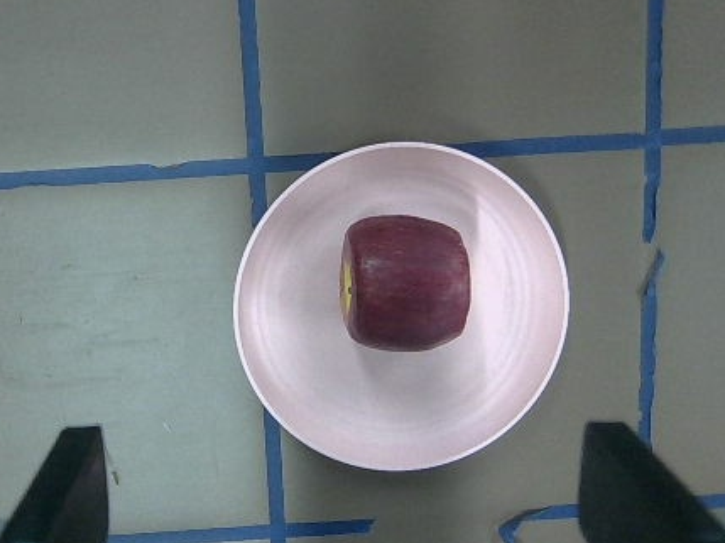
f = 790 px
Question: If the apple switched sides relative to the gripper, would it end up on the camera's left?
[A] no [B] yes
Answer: B

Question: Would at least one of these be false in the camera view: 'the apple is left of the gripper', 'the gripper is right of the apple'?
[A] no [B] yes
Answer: B

